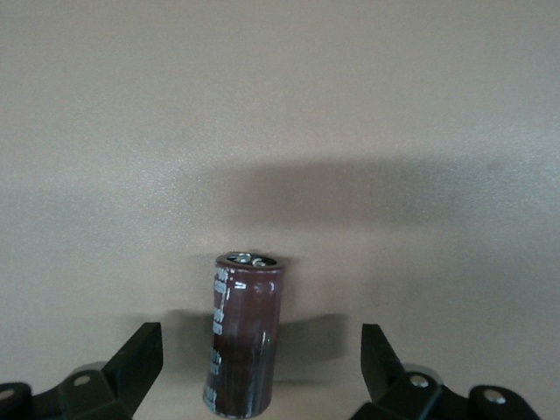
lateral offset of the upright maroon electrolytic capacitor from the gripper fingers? 5 mm to the left
